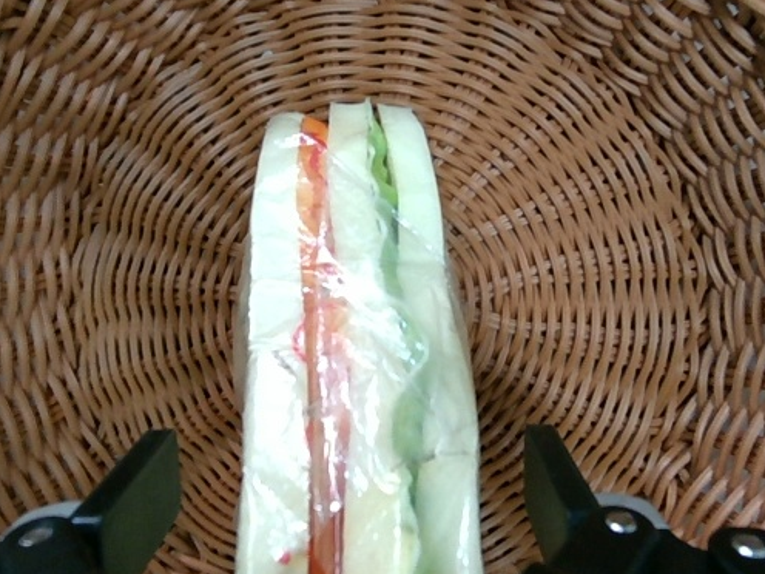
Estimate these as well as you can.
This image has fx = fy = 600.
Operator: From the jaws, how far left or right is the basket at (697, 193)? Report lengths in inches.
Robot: right 4.4 in
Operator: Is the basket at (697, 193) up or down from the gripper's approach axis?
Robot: up
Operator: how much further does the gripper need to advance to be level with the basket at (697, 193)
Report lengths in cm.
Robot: 3.9 cm
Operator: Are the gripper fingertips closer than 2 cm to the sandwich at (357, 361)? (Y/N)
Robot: N
